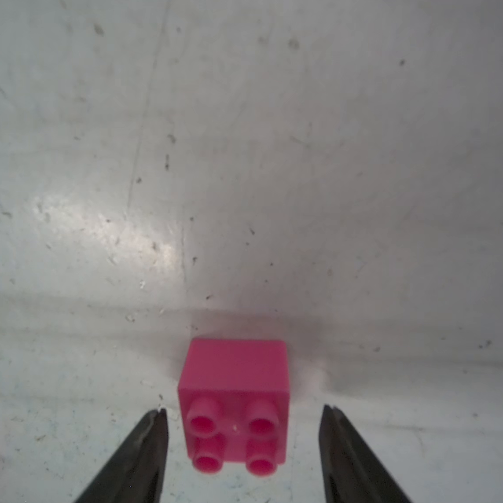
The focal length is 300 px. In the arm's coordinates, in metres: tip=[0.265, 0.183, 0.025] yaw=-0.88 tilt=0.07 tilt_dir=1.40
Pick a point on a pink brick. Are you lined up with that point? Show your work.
Pink brick: pixel (234, 407)
Going straight down, the gripper lands at: (244, 427)
Offset right in the picture ≈ -0.002 m
Offset up in the picture ≈ 0.016 m
Picture right, in the arm's axes = (cos(yaw), sin(yaw)) = (cos(-0.88), sin(-0.88)) = (0.637, -0.771)
Picture up, in the arm's axes = (-sin(yaw), cos(yaw)) = (0.771, 0.637)
Move = offset right × picture right + offset up × picture up = -0.002 × (0.637, -0.771) + 0.016 × (0.771, 0.637) = (0.011, 0.012) m
Target = tip + move = (0.265, 0.183) + (0.011, 0.012) = (0.276, 0.195) m
Distance to move = √(0.011² + 0.012²) = 0.016 m
Lined up (within 0.02 m)? 0.016 < 0.02, so yes
